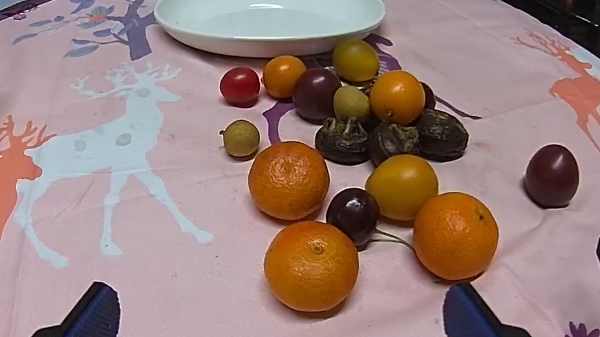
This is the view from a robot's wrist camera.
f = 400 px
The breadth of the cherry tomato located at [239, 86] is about 1.3 inches.
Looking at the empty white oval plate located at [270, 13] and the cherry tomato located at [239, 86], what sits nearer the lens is the cherry tomato.
